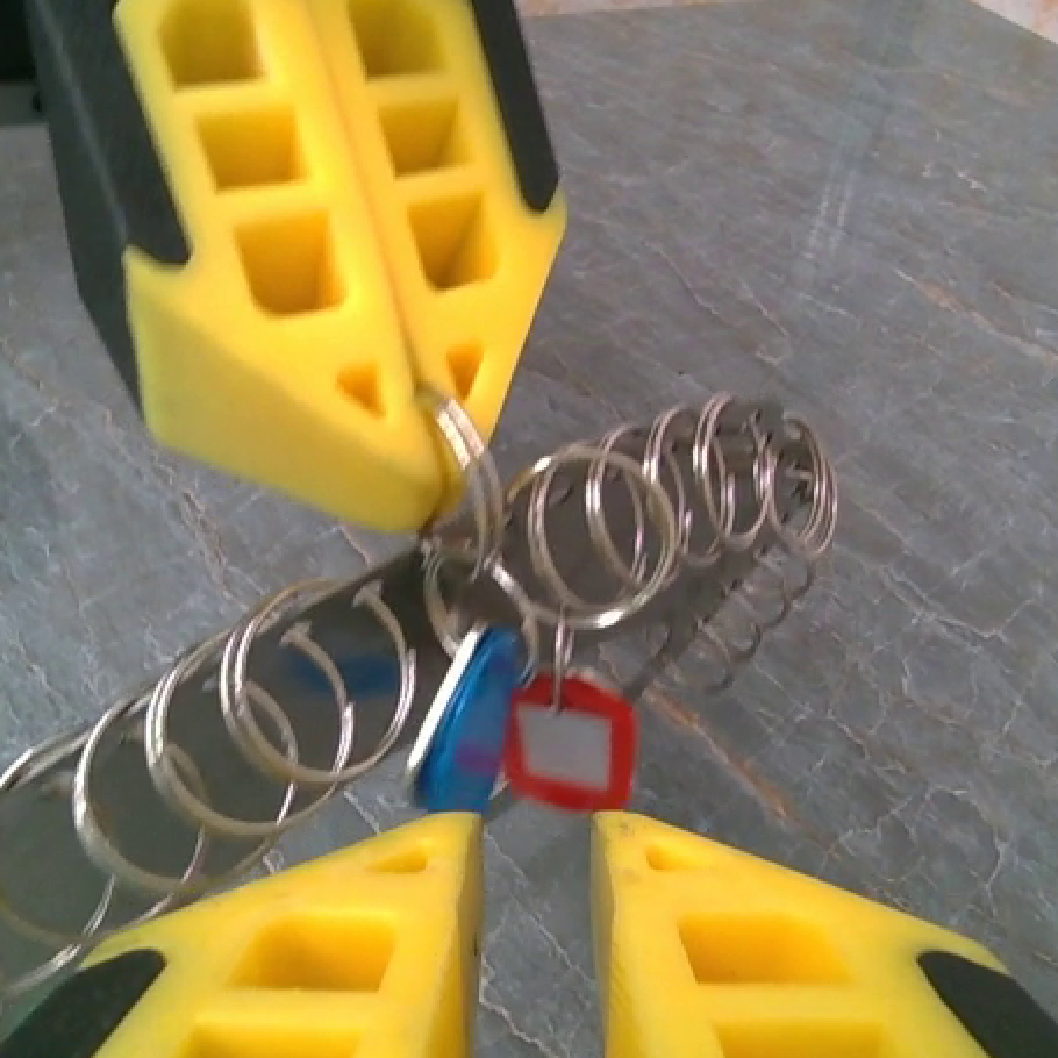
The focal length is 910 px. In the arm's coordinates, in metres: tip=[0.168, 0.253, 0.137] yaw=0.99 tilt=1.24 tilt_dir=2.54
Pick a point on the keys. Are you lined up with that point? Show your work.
Keys: pixel (466, 726)
Going straight down, the gripper lands: below the image
Gap right in the image ≈ -0.009 m
Gap up in the image ≈ 0.018 m
Image right, in the arm's axes = (cos(yaw), sin(yaw)) = (cos(0.99), sin(0.99)) = (0.549, 0.836)
Image up, in the arm's axes = (-sin(yaw), cos(yaw)) = (-0.836, 0.549)
Move = gap right × image right + gap up × image up = -0.009 × (0.549, 0.836) + 0.018 × (-0.836, 0.549) = (-0.020, 0.002) m
Goal = tip + move = (0.168, 0.253) + (-0.020, 0.002) = (0.148, 0.255) m
Length of the move = √((-0.020)² + 0.002²) = 0.02010 m
Lined up (within 0.02 m)? 0.02010 ≥ 0.02, so no
